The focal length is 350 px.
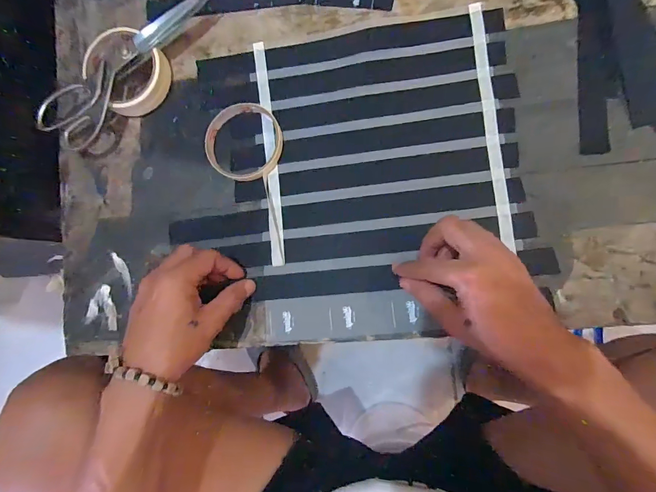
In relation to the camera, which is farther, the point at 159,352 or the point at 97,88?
the point at 97,88

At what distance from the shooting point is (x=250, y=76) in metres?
0.39

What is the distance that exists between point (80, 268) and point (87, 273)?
11mm

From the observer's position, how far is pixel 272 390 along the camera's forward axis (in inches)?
25.11

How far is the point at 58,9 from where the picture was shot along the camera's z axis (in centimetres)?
41.8

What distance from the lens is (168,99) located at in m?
0.41

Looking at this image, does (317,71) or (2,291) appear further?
(2,291)

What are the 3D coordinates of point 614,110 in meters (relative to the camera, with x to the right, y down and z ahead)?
(0.279, -0.132, 0.340)

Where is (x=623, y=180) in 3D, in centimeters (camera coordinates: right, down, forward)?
(28.0, -6.2, 33.2)

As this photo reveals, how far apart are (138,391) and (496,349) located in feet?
0.90

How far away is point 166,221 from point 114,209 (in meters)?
0.06

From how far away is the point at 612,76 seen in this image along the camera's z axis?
344 millimetres

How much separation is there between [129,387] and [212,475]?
0.17 m

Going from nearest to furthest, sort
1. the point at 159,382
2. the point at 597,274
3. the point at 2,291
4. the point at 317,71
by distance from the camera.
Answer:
the point at 159,382
the point at 597,274
the point at 317,71
the point at 2,291

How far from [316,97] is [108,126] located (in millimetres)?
242

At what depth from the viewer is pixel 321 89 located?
391 millimetres

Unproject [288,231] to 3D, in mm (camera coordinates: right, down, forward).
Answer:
(-42, -15, 373)

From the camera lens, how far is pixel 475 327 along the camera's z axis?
275 millimetres

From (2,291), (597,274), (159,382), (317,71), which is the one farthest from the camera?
(2,291)

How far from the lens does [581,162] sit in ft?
1.12

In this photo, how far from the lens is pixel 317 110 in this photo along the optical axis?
39.1 cm

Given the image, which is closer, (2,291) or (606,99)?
(606,99)

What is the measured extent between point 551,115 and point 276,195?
291 mm
